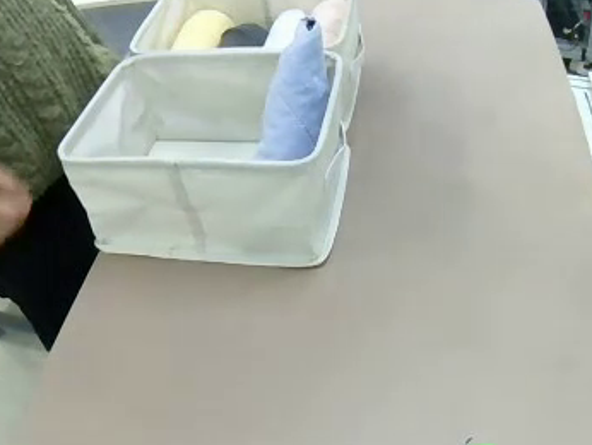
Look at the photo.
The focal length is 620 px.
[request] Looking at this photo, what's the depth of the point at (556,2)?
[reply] 257 cm
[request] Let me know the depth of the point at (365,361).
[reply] 57 cm
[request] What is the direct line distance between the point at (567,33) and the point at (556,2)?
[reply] 15 cm
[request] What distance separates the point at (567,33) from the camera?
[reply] 257 cm
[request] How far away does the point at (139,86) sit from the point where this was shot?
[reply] 78 cm
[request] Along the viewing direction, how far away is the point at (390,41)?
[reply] 99 cm
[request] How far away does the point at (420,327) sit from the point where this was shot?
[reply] 60 cm
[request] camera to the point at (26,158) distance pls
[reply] 70 cm
